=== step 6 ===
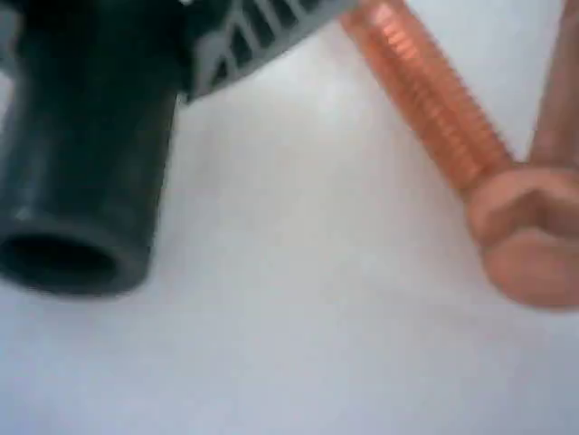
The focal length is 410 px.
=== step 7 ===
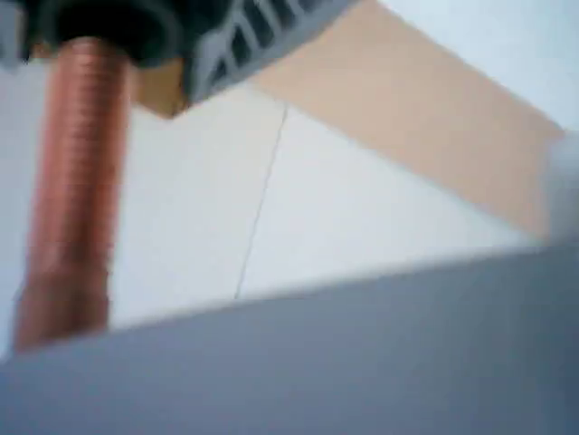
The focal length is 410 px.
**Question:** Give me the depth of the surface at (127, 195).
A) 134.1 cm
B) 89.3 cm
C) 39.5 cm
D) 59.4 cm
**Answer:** C

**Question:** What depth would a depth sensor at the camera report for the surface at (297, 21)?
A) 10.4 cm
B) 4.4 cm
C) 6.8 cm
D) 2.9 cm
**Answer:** C

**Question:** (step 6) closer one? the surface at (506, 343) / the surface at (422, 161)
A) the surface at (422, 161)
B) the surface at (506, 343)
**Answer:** A

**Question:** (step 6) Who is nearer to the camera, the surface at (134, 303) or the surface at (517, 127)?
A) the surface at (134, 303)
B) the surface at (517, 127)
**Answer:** B

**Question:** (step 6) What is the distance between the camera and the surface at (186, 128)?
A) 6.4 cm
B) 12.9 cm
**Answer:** B

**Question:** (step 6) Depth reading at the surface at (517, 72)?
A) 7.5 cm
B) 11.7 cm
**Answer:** B

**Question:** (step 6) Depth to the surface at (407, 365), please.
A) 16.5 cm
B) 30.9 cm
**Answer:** A

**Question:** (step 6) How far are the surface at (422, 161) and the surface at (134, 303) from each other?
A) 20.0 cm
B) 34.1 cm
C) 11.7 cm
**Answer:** C

